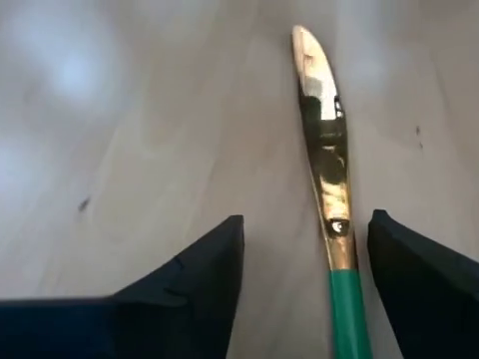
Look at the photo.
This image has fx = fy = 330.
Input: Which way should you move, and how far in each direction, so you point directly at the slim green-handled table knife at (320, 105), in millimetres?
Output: 2 to the right, 43 up
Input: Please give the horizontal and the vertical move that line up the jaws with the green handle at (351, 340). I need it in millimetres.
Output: 6 to the right, 2 down
